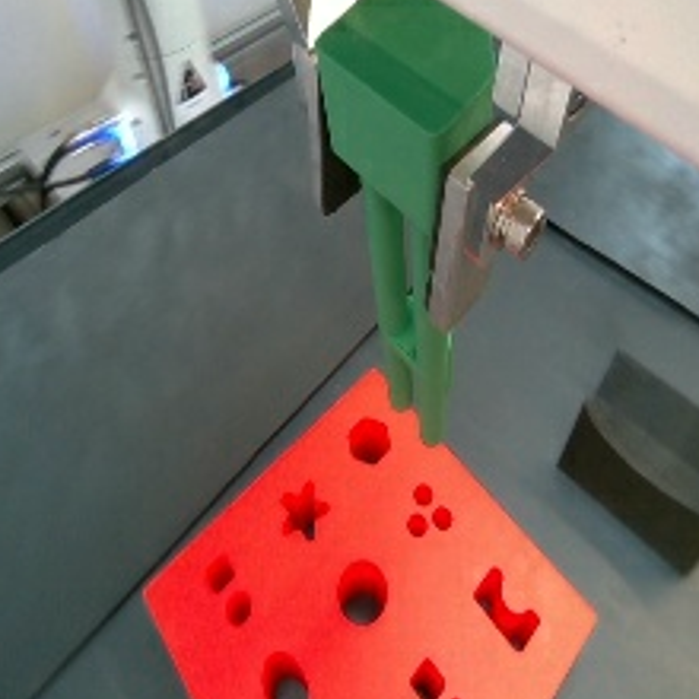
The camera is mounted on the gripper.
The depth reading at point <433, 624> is 34 centimetres.
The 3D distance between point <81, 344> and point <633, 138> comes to 60 centimetres.
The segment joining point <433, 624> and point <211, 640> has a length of 15 centimetres.
